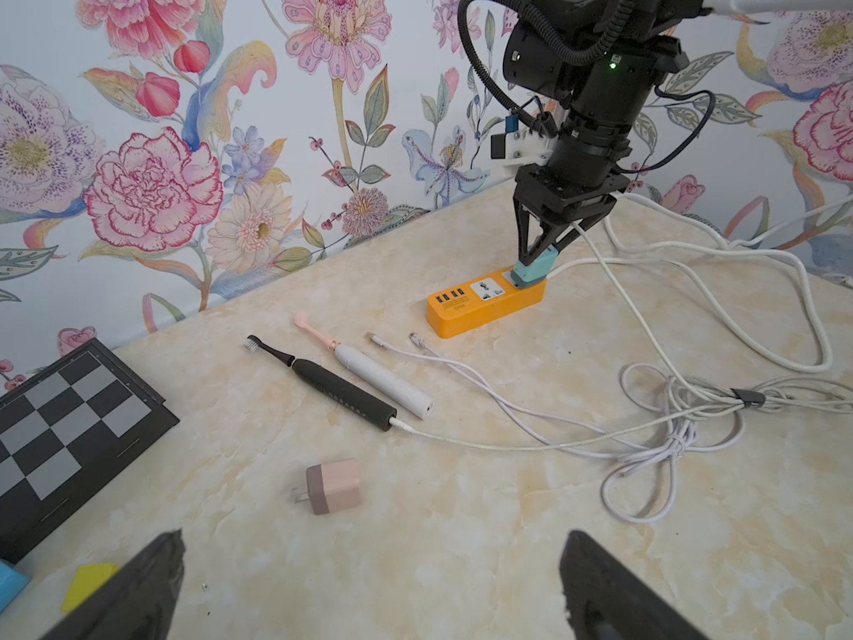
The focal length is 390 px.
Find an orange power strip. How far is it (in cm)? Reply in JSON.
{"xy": [477, 303], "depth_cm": 48.1}
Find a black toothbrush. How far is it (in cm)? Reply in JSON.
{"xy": [312, 372], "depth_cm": 43.5}
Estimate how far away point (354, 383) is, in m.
0.45
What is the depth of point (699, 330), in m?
0.47
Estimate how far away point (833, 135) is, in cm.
51.2
